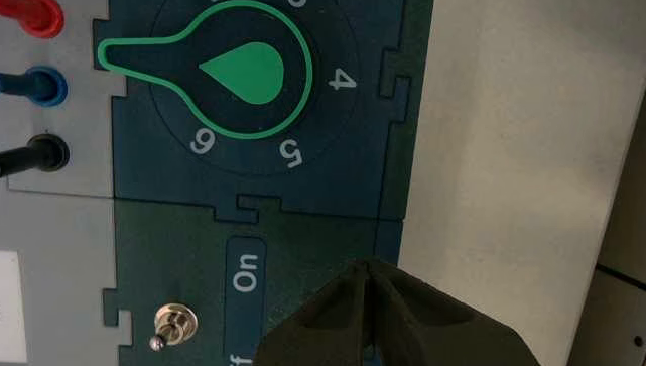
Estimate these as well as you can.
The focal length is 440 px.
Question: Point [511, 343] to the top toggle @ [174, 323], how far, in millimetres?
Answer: 135 millimeters.

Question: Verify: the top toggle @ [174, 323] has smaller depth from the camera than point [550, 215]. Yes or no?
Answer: Yes.

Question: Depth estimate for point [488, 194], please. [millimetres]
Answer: 257 millimeters.

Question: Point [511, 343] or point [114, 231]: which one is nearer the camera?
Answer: Point [511, 343].

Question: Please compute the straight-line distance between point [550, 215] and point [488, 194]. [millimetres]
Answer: 43 millimeters.

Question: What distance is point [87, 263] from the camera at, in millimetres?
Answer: 171 millimeters.

